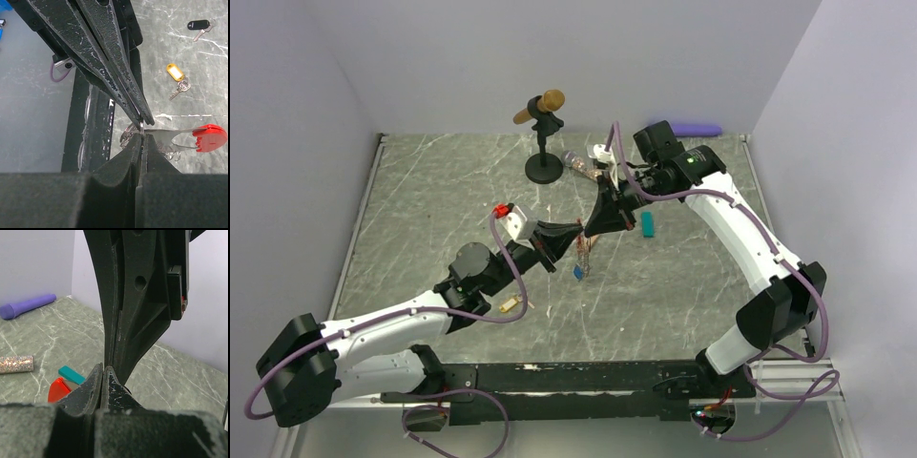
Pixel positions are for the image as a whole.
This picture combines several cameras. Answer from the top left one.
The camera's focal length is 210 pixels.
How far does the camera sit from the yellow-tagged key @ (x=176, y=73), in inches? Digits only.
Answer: 16.8
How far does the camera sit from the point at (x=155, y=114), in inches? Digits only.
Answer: 17.0
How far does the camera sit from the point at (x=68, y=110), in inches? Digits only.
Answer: 21.1
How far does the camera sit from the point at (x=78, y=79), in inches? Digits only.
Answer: 21.4
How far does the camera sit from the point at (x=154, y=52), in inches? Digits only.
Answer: 18.4
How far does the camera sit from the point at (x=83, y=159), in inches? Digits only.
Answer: 19.0
